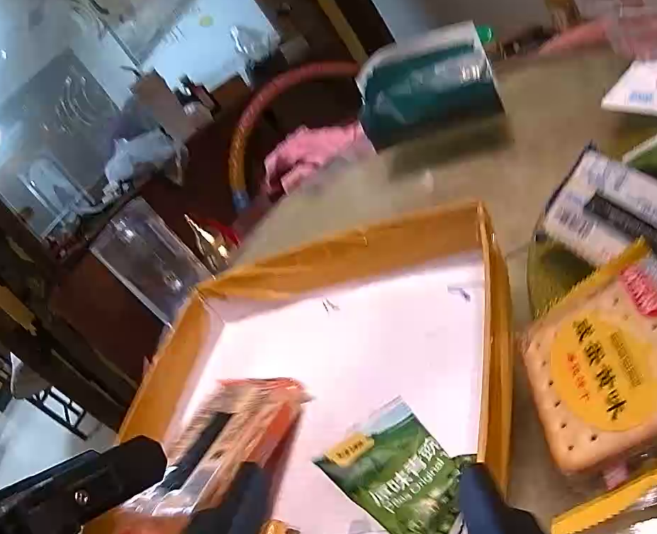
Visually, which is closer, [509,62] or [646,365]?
[646,365]

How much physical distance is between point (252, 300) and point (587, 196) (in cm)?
23.6

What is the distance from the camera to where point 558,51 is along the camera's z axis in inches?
18.57

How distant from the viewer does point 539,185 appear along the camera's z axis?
1.074 ft

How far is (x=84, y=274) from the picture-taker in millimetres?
1085

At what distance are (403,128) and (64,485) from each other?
404mm

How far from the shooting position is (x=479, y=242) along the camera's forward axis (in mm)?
237

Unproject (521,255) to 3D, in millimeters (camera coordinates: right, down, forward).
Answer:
(130, -12, 278)

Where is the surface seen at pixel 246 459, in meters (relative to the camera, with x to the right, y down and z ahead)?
(-0.039, 0.086, 0.185)

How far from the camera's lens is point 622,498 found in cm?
10.4

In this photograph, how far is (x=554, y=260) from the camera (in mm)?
233

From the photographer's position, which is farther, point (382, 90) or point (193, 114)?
point (193, 114)

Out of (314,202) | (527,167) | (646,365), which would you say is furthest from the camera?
(314,202)

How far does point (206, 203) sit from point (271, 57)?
549 mm

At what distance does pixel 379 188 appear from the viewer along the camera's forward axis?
1.519 feet

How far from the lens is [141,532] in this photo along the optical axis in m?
0.17

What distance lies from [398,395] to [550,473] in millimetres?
84

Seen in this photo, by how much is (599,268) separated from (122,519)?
0.857 ft

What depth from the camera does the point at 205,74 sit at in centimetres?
132.2

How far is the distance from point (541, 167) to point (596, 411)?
10.71 inches

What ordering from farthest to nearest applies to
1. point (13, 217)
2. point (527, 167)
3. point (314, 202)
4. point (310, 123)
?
point (310, 123), point (13, 217), point (314, 202), point (527, 167)

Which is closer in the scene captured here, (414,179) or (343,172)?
(414,179)

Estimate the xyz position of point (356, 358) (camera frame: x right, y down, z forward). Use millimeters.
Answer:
(15, 51, 240)
